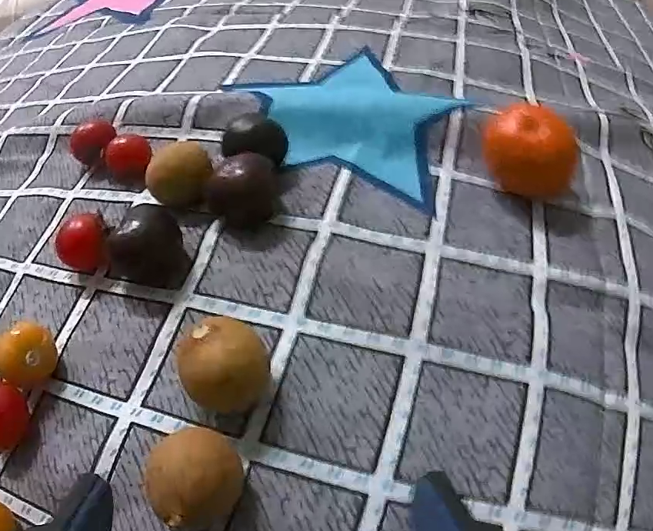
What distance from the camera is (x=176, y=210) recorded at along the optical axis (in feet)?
0.595

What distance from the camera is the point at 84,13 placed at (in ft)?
1.176

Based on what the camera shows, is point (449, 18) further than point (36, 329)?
Yes

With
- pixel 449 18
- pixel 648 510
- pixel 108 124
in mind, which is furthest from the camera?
pixel 449 18

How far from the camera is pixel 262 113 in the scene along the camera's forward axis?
0.206 metres

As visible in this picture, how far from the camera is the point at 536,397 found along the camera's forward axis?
131 mm

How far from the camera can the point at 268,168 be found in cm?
16.7

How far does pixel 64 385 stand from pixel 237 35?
0.786 feet

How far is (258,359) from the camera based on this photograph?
12.2cm

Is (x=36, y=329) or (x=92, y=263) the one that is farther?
(x=92, y=263)

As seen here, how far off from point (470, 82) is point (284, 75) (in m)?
0.098

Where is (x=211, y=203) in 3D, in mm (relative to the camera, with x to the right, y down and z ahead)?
(-41, -23, 168)

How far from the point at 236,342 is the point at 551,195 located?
136mm

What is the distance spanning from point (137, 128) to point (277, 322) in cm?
13.2

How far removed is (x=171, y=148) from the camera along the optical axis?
0.173 metres

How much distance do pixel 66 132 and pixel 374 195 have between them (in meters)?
0.164

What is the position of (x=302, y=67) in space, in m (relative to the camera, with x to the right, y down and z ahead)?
(-0.010, -0.110, 0.246)

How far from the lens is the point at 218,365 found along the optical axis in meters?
0.117

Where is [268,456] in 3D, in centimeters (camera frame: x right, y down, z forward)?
(-1.6, 5.3, 12.3)

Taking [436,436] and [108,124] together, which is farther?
[108,124]

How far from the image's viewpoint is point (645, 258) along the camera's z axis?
0.536ft

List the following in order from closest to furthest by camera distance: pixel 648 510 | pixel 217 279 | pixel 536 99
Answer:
1. pixel 648 510
2. pixel 217 279
3. pixel 536 99

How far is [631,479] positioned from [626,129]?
18.5 cm
